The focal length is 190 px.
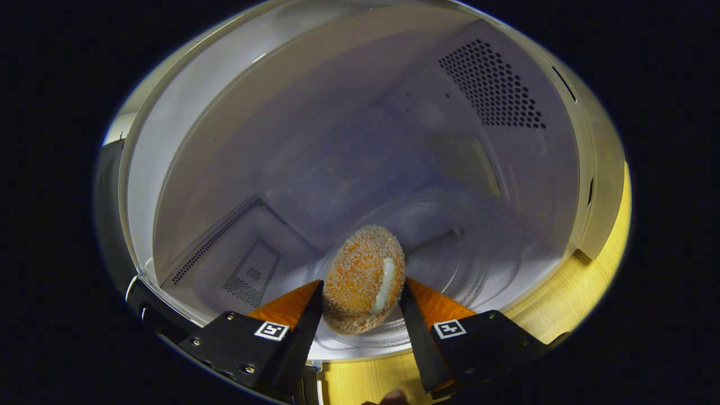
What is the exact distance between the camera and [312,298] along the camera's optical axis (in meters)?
0.115

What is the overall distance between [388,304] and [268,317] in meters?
0.081

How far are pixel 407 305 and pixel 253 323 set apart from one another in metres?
0.103

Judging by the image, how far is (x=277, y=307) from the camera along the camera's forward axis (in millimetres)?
94

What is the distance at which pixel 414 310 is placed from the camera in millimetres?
97

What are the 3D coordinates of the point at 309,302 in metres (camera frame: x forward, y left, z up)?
(0.108, 0.036, -0.078)

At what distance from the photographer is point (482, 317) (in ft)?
0.204

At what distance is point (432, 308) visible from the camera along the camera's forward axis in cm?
9.0

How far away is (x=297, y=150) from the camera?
0.374 metres

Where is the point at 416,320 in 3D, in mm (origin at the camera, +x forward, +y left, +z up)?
(87, -35, -81)

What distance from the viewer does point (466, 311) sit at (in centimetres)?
7.8

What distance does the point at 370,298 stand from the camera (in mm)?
109

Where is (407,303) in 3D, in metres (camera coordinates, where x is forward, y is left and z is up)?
(0.111, -0.035, -0.080)

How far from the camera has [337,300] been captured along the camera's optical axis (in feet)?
0.392
